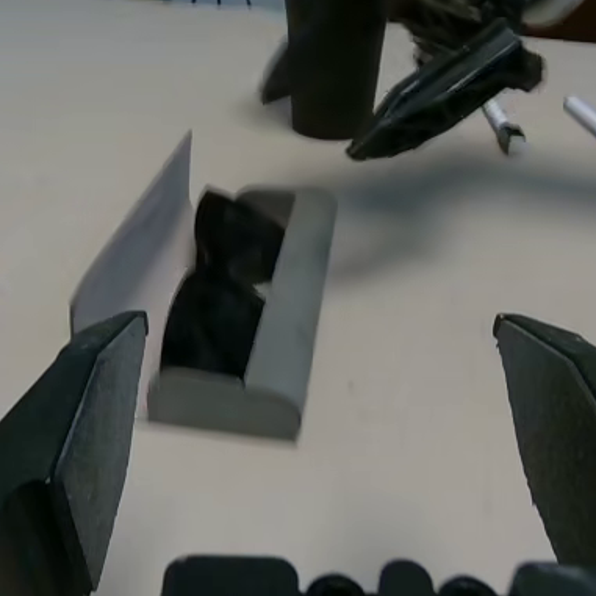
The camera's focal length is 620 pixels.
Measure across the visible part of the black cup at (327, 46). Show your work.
Real size ≈ 6.3 cm
Edge pixels: (288, 49), (381, 44)
Size in the image = √((381 - 288)² + (49 - 44)²) = 93 px
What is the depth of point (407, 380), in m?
0.244
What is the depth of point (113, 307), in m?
0.241
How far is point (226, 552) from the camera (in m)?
0.190
